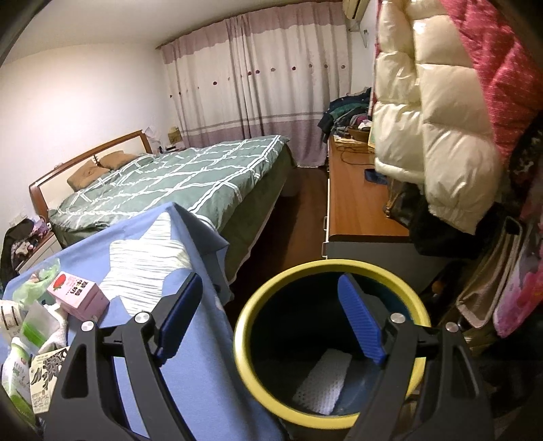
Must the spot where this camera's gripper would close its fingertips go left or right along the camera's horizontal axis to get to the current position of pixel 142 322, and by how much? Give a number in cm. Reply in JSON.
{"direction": "left", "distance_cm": 4.9}

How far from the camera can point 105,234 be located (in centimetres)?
32.9

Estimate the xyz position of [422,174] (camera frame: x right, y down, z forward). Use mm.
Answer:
(229, -72, 246)

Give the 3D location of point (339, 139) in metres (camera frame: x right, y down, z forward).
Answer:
(0.586, -0.693, 1.589)

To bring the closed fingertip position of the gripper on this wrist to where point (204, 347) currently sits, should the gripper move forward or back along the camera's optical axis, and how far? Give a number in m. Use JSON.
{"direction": "forward", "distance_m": 0.031}

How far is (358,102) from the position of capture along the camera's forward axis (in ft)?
5.838

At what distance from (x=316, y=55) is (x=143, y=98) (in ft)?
8.480

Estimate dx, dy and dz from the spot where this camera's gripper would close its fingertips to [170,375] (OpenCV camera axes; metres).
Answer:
(-0.088, 0.098, 0.002)

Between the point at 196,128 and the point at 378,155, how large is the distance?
322.1 centimetres

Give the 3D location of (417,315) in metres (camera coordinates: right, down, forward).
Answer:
(0.181, 0.115, 0.189)

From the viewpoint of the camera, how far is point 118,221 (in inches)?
33.02

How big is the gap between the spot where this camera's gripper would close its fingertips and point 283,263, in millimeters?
1273

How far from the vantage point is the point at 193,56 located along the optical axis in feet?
7.505

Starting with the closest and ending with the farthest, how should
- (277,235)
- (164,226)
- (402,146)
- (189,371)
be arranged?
1. (189,371)
2. (402,146)
3. (164,226)
4. (277,235)

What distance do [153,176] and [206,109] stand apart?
1.843 metres

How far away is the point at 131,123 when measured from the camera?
2289 millimetres

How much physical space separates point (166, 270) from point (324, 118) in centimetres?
217.7

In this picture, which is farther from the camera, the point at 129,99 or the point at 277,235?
the point at 129,99

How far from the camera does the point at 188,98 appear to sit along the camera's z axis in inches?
105.63

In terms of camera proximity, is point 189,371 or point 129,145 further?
point 129,145

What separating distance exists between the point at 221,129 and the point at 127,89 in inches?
65.55

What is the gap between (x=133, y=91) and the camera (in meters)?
2.145

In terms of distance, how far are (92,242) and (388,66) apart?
24.51 inches

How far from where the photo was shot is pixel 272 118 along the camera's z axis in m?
2.612

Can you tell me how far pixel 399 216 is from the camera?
53.5cm

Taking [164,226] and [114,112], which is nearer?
[164,226]

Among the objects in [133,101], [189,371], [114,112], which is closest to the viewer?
[189,371]
